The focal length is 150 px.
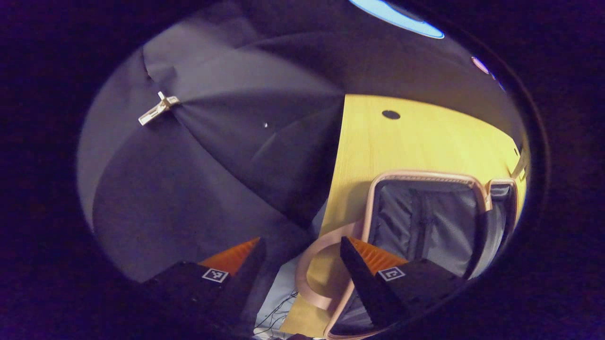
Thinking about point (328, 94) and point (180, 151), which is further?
point (328, 94)

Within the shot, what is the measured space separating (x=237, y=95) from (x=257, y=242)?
1.122 feet

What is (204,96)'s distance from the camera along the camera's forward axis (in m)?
0.239

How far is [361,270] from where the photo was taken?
0.081 metres

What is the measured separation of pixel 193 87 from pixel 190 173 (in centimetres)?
21.4

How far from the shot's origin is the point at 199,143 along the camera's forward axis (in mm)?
270

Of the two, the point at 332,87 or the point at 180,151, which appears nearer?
the point at 180,151

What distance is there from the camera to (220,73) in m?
0.235

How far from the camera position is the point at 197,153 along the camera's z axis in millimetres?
263

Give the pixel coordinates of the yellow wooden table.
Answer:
(406, 141)

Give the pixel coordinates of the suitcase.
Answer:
(425, 222)

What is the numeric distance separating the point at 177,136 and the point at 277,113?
26.9 centimetres

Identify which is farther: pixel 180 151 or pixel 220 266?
pixel 180 151

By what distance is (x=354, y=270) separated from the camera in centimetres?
9.2

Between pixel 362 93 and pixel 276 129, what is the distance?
316 mm

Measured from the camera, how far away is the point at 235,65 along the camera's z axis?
9.57 inches

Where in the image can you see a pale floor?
(279, 302)

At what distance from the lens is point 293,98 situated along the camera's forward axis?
389mm

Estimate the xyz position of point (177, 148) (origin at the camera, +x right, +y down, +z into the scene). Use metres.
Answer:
(-0.246, -0.055, 0.218)

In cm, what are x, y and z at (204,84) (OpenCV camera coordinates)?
(-21.5, -22.0, 22.6)
